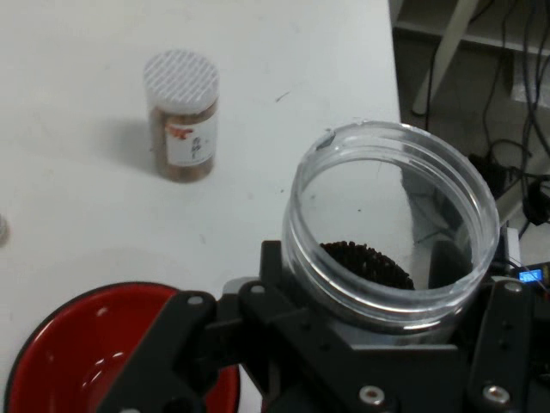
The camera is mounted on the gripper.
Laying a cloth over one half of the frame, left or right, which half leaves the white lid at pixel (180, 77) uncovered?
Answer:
Right.
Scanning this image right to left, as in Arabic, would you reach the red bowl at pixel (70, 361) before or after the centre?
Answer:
After.
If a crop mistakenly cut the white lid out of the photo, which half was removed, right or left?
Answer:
Left.
